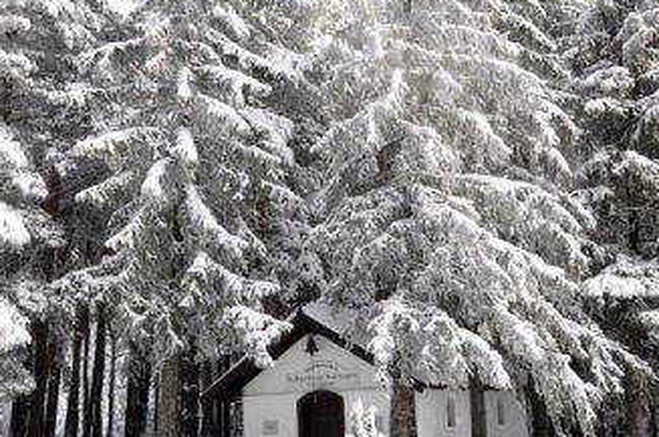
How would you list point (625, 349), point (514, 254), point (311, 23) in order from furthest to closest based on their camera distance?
point (311, 23)
point (625, 349)
point (514, 254)

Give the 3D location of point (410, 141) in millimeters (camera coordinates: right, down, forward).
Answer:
(1886, -1808, 20470)

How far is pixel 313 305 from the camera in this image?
83.8ft

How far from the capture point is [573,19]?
27.6m

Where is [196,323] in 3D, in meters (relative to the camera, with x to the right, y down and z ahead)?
(-3.32, 2.60, 21.75)

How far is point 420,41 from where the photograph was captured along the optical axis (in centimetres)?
2192

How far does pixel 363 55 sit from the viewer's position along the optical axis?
20.6 meters

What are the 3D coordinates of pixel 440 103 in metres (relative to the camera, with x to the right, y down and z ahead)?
(2.72, -2.83, 21.37)

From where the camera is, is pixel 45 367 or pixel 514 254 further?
pixel 45 367

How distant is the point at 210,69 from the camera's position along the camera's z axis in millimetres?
21543

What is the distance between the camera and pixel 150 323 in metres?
20.9

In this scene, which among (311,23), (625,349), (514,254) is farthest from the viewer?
(311,23)

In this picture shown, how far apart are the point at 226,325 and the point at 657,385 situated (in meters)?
11.7

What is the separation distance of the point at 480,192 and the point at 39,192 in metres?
11.1

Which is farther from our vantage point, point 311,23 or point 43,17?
point 311,23

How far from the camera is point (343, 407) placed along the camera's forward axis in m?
25.3

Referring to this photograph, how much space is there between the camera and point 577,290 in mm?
22570

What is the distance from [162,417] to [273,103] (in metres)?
10.3

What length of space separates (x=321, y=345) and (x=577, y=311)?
283 inches

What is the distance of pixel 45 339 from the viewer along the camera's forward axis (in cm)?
2594

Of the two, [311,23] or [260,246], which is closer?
[260,246]

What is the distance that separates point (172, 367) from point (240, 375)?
4.78 meters

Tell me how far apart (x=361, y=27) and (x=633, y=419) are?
12657 mm
